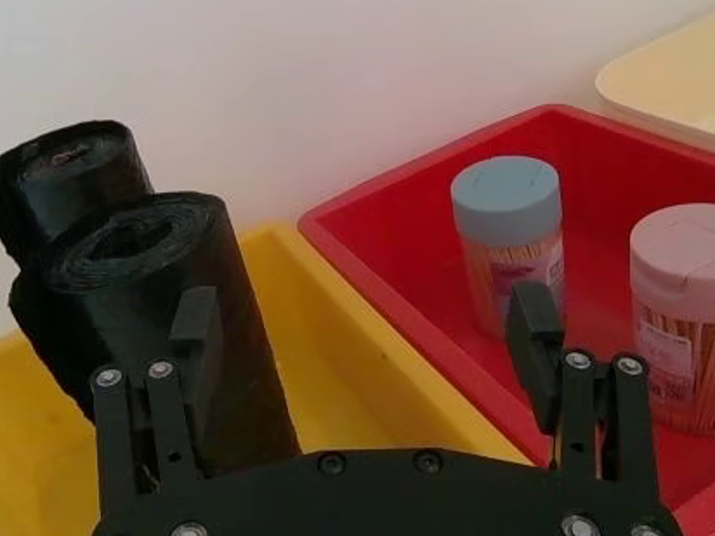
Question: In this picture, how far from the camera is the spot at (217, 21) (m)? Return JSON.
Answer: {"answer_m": 0.359}

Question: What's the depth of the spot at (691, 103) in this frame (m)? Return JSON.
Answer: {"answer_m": 0.497}

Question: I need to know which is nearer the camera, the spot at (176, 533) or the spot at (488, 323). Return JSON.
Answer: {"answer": "spot at (176, 533)"}

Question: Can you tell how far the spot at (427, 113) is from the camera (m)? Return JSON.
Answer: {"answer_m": 0.443}

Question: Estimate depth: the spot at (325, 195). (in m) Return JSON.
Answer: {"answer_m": 0.431}

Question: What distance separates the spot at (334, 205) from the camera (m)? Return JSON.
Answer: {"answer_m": 0.379}

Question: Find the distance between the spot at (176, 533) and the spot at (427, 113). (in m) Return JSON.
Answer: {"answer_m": 0.370}

